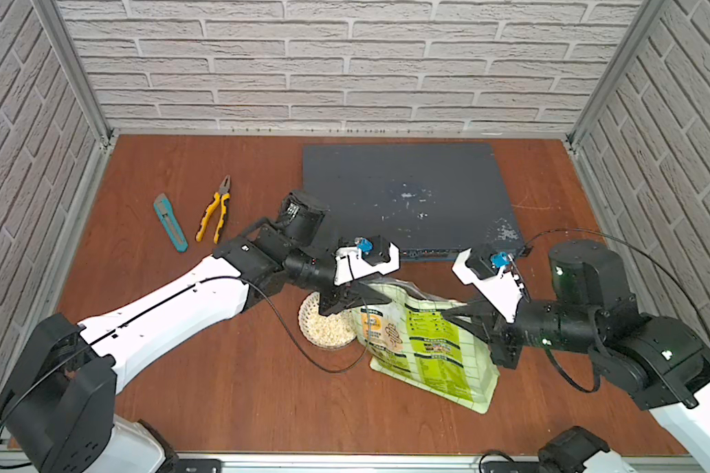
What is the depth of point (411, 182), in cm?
109.3
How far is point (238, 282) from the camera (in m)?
0.56
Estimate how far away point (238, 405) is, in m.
0.84
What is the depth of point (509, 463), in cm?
77.3
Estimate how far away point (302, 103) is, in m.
1.21
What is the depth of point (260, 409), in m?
0.83
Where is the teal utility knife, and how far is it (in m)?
(162, 204), 1.084 m
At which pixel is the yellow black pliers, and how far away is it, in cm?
(221, 196), 109.2 cm
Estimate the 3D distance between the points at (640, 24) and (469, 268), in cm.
75.4
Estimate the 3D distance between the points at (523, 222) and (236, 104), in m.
0.71
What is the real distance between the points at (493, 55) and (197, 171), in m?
0.72
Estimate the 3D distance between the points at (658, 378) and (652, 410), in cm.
4.6
